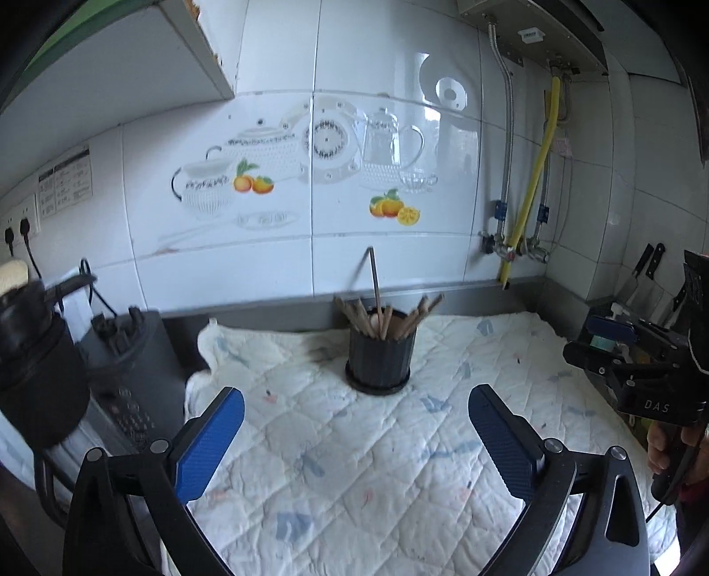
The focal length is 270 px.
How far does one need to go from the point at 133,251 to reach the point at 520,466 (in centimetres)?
55.0

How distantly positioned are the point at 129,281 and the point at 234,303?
0.726ft

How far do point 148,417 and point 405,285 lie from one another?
509 mm

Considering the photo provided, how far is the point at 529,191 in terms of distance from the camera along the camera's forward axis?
46.0 centimetres

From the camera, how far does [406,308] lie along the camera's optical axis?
0.535m

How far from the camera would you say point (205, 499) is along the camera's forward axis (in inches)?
9.36

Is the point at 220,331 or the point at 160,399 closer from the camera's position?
the point at 160,399

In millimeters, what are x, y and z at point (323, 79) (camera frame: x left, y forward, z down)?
(50, 319, -364)

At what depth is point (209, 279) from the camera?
0.426 metres

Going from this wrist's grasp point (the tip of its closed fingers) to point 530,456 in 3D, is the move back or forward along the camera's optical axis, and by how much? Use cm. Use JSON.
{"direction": "back", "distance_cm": 7.0}

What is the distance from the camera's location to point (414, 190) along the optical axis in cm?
45.4

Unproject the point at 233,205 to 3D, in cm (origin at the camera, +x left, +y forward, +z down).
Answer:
(19.4, 38.3, -16.3)

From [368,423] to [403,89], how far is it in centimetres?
55.4

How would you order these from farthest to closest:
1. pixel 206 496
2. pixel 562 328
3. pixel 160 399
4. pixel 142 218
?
1. pixel 562 328
2. pixel 142 218
3. pixel 160 399
4. pixel 206 496

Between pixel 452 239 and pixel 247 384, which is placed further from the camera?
pixel 452 239

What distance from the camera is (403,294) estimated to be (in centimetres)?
52.1

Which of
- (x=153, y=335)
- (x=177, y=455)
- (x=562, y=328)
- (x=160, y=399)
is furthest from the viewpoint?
(x=562, y=328)

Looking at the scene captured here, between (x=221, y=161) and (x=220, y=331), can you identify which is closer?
(x=221, y=161)

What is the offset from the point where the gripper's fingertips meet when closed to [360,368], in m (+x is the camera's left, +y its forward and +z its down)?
(-0.009, 0.294, 0.061)

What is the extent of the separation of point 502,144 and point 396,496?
663 mm

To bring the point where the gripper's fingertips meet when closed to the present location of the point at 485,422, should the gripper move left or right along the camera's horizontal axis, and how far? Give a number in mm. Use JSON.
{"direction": "right", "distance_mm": 52}

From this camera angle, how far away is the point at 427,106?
379 mm

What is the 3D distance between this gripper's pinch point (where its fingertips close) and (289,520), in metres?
0.246

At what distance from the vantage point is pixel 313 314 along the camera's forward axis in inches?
19.07

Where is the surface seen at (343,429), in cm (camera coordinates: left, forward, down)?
(1.7, 36.7, 17.6)

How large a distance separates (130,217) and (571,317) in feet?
3.300

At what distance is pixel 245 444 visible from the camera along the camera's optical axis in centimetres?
32.7
